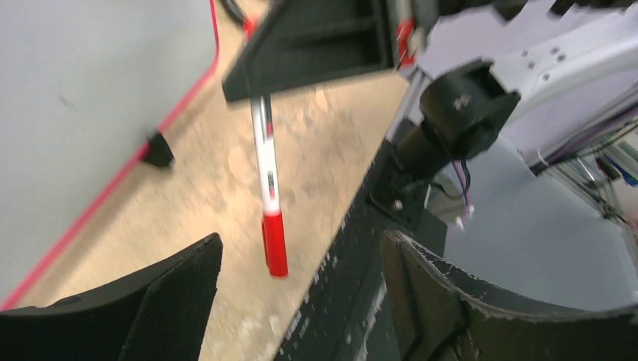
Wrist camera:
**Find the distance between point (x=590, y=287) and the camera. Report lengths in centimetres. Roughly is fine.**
49 cm

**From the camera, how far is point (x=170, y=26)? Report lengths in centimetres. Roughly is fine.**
25 cm

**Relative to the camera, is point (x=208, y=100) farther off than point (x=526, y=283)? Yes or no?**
no

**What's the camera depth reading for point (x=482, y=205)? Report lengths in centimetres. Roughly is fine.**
48 cm

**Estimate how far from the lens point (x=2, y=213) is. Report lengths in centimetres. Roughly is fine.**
16 cm

